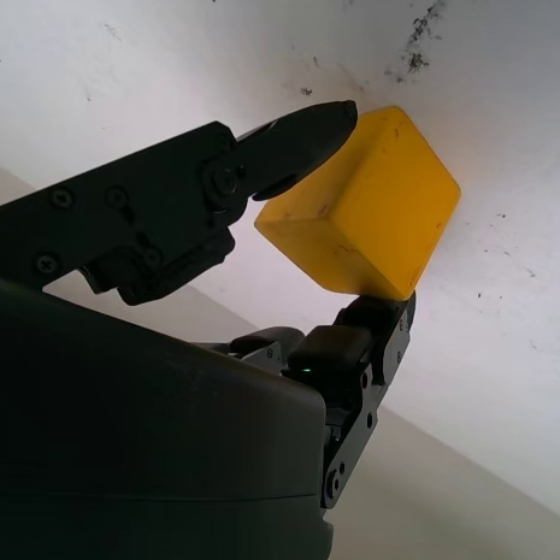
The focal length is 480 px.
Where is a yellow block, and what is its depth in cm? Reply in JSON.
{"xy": [363, 223], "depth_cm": 14.8}
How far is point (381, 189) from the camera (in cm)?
15.1
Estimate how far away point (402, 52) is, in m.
0.13
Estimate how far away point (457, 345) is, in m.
0.32
